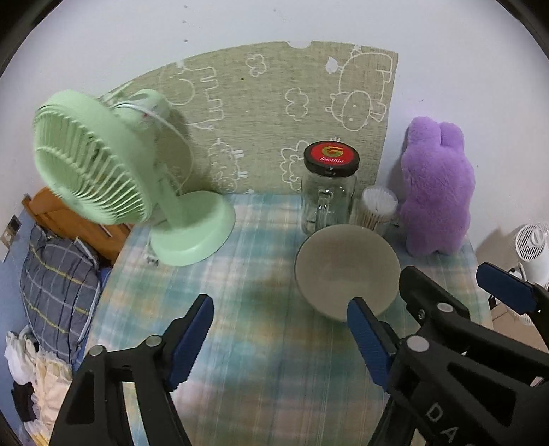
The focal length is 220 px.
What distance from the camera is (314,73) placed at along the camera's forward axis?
0.255 m

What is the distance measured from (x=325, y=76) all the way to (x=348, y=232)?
0.226 metres

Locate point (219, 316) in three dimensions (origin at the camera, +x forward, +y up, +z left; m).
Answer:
(0.276, -0.128, 0.077)

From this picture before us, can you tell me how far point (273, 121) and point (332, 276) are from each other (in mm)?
251

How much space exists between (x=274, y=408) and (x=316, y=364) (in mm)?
77

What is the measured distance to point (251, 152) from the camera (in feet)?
1.231

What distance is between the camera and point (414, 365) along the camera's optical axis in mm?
42

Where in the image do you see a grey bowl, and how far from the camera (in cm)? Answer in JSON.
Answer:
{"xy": [345, 267], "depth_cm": 26.9}

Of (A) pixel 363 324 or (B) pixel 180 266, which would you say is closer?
(A) pixel 363 324

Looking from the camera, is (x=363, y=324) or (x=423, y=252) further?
(x=423, y=252)

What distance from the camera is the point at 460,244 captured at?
267 mm

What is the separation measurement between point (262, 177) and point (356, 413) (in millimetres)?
416

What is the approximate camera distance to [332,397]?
0.620ft

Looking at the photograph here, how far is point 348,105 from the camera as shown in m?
0.283

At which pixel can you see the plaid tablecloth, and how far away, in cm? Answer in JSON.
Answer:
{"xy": [249, 311], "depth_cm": 27.8}

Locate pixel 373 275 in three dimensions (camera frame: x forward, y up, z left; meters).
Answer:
(0.249, -0.065, -0.126)

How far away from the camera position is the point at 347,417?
0.167 m

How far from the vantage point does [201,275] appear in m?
0.322

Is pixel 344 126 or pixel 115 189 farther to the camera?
pixel 344 126
